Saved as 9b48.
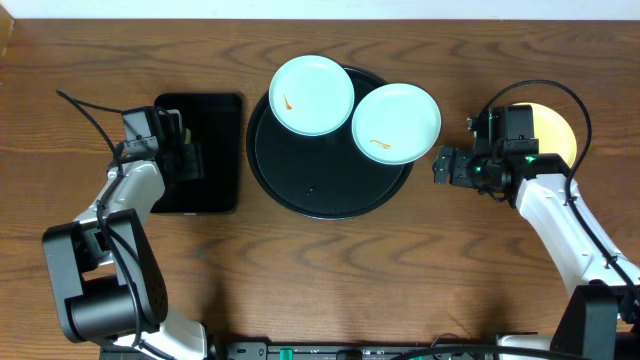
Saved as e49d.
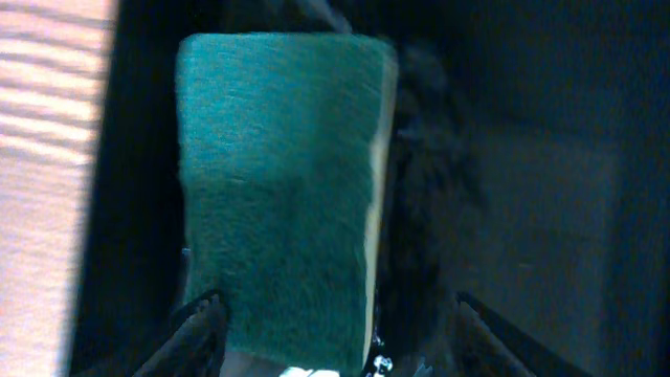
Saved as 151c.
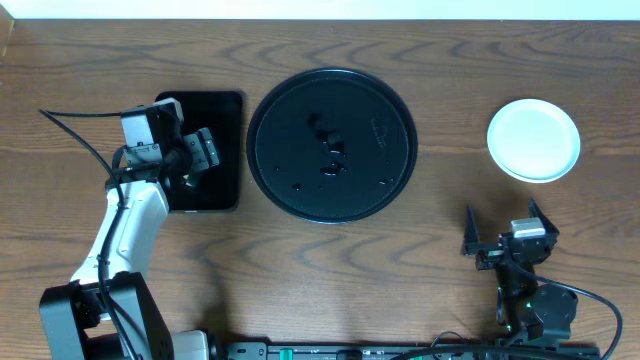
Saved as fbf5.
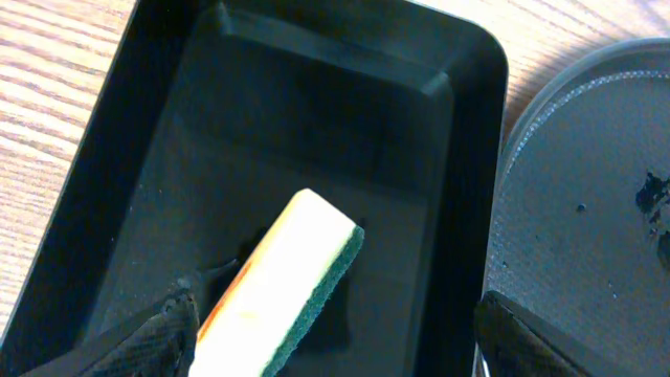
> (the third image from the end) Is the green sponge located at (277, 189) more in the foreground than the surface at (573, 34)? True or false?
True
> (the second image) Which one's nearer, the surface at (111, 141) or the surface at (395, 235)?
That would be the surface at (111, 141).
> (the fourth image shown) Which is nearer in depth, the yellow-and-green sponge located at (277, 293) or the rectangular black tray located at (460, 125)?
The yellow-and-green sponge, it seems.
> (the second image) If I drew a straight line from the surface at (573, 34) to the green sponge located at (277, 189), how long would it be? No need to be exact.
Close to 120 mm.
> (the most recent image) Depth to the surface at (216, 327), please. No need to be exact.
Close to 126 mm.
